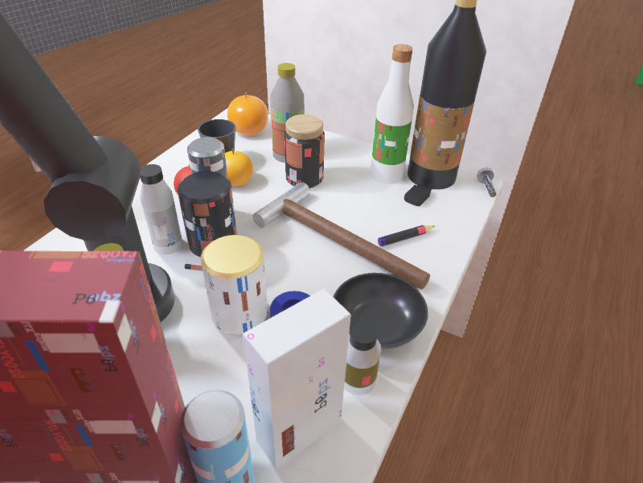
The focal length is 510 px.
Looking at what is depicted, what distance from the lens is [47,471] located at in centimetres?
39.7

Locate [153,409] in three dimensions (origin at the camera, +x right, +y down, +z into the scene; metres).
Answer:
(-0.116, 0.116, 0.351)

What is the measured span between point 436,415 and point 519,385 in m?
0.249

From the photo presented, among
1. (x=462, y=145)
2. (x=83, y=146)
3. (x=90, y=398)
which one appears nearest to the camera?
(x=90, y=398)

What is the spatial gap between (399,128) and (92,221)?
19.79 inches

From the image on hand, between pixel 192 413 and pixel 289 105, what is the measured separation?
58.7 centimetres

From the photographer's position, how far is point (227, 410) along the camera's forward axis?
16.80 inches

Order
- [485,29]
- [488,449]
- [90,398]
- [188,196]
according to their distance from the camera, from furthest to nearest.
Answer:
[488,449]
[485,29]
[188,196]
[90,398]

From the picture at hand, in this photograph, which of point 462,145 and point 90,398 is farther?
point 462,145

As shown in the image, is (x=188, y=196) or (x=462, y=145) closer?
(x=188, y=196)

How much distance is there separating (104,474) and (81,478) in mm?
21

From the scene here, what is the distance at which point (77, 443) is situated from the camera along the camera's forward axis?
36.8 cm

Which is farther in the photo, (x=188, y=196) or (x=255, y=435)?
(x=188, y=196)

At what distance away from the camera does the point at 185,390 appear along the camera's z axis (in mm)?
590

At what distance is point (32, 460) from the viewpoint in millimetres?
384

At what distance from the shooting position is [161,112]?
2381 millimetres

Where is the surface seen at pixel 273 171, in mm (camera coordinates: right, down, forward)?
(-87, -126, 926)

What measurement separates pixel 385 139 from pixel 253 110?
0.903 feet

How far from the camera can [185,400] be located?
0.581 m

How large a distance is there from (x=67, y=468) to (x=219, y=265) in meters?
0.257

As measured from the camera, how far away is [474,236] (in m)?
0.805

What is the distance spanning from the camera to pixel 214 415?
0.423 meters

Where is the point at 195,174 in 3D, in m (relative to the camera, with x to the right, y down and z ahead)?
(-0.179, -0.095, 0.724)
